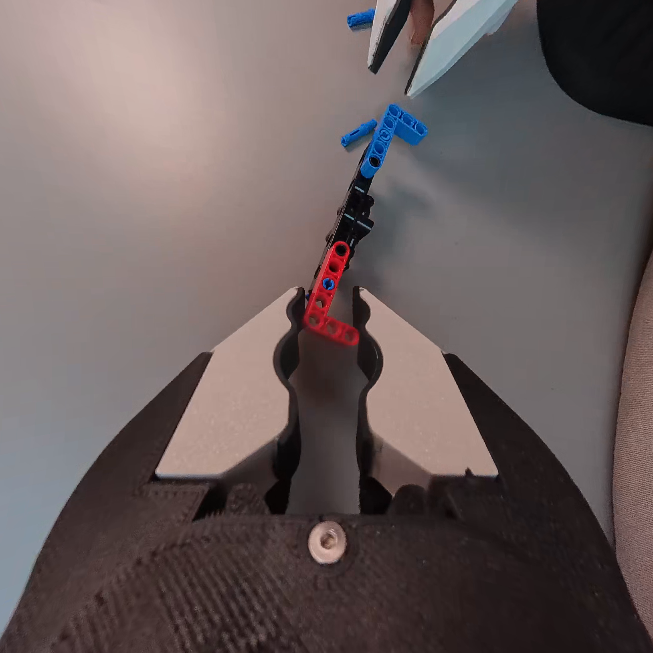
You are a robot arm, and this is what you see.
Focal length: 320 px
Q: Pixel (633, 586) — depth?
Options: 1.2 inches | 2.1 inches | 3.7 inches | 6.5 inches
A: 6.5 inches
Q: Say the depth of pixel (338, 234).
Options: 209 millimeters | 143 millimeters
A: 143 millimeters
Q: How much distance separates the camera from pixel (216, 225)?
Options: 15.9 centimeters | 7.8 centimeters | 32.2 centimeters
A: 15.9 centimeters
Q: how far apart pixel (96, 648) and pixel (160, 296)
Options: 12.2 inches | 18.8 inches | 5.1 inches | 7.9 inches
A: 5.1 inches
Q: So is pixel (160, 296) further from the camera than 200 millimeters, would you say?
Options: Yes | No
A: No
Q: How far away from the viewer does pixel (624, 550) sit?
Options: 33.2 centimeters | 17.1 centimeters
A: 17.1 centimeters
